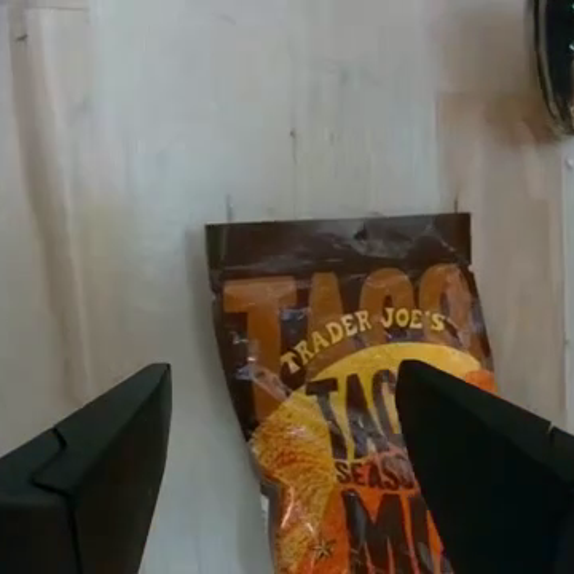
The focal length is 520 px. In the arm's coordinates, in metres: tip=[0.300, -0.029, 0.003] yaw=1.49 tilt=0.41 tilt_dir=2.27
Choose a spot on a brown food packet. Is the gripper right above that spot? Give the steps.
Brown food packet: at (348, 292)
Where the gripper would land: (273, 373)
Error right in the picture: about 0.021 m
Error up in the picture: about 0.018 m
Picture right, in the arm's axes = (cos(yaw), sin(yaw)) = (cos(1.49), sin(1.49)) = (0.081, 0.997)
Picture up, in the arm's axes = (-sin(yaw), cos(yaw)) = (-0.997, 0.081)
Move = error right * picture right + error up * picture up = 0.021 * (0.081, 0.997) + 0.018 * (-0.997, 0.081) = (-0.016, 0.022) m
Goal = tip + move = (0.300, -0.029) + (-0.016, 0.022) = (0.284, -0.007) m
Distance to move = sqrt((-0.016)^2 + 0.022^2) = 0.027 m
Lined up (within 0.02 m)? 0.027 >= 0.02, so no
